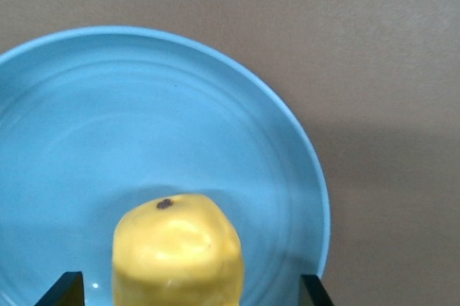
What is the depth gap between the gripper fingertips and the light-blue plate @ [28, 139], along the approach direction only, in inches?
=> 1.0 inches.
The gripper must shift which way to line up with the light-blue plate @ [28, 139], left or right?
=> Left.
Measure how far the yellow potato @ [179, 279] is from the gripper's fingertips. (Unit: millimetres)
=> 10 millimetres.
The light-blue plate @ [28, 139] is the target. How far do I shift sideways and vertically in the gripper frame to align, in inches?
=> Left 3.3 inches, up 2.5 inches.
